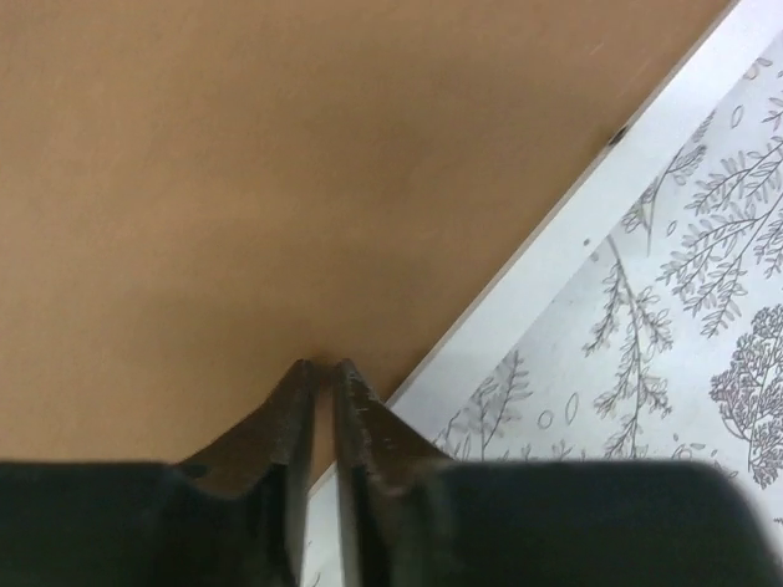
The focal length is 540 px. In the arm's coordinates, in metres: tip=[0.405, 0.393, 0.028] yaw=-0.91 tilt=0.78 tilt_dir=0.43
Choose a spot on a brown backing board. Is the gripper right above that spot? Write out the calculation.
Brown backing board: pixel (142, 198)
Spot straight below the gripper: (321, 370)
Offset right in the picture ≈ -0.047 m
Offset up in the picture ≈ 0.048 m
Picture right, in the arm's axes = (cos(yaw), sin(yaw)) = (cos(-0.91), sin(-0.91)) = (0.614, -0.790)
Picture up, in the arm's axes = (-sin(yaw), cos(yaw)) = (0.790, 0.614)
Move = offset right * picture right + offset up * picture up = -0.047 * (0.614, -0.790) + 0.048 * (0.790, 0.614) = (0.009, 0.067) m
New position = tip + move = (0.405, 0.393) + (0.009, 0.067) = (0.414, 0.460) m
Distance to move = sqrt(0.009^2 + 0.067^2) = 0.068 m
Lined up (within 0.02 m)? 0.068 >= 0.02, so no
